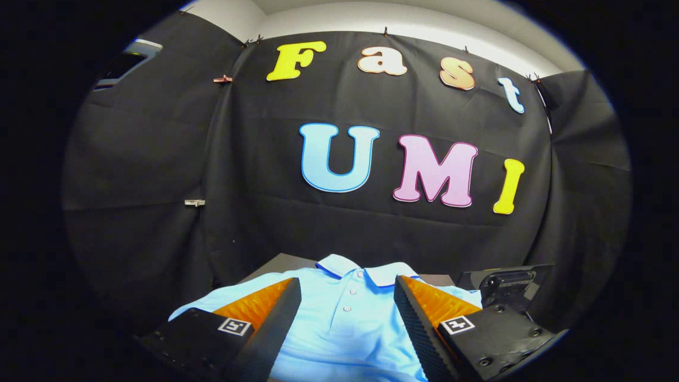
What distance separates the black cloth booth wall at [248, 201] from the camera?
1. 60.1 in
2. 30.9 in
2
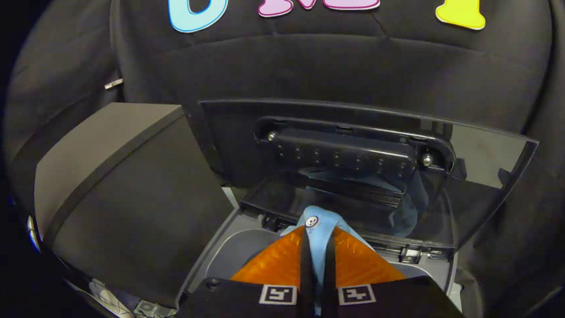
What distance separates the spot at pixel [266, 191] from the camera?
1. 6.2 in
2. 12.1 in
2
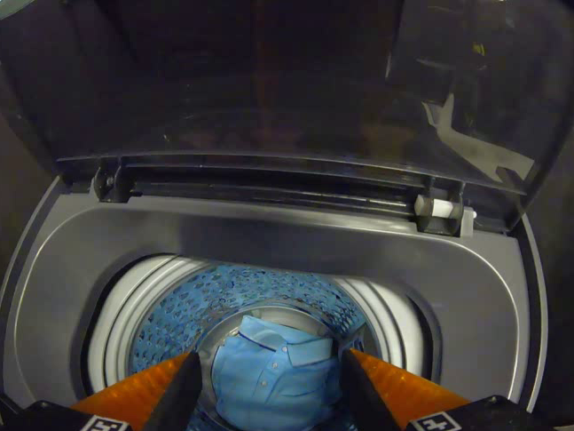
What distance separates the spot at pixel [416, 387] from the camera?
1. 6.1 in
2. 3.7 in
2
